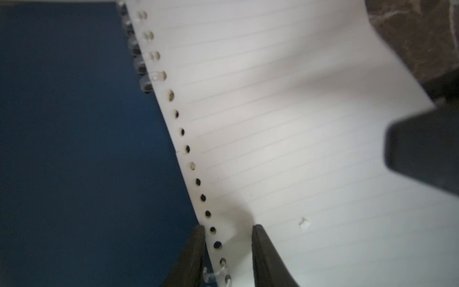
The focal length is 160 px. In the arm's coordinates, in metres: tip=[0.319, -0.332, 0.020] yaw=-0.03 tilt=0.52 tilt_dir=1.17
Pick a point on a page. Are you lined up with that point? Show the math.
Page: at (287, 84)
Where the gripper would land: (227, 233)
Offset right in the image ≈ 0.035 m
Offset up in the image ≈ 0.084 m
Image right, in the arm's axes = (cos(yaw), sin(yaw)) = (cos(-0.03), sin(-0.03)) = (1.000, -0.030)
Image up, in the arm's axes = (-sin(yaw), cos(yaw)) = (0.030, 1.000)
Move = offset right * image right + offset up * image up = 0.035 * (1.000, -0.030) + 0.084 * (0.030, 1.000) = (0.038, 0.083) m
Goal = tip + move = (0.319, -0.332) + (0.038, 0.083) = (0.357, -0.249) m
Length of the move = sqrt(0.038^2 + 0.083^2) = 0.091 m
Lined up (within 0.02 m)? 0.091 >= 0.02, so no
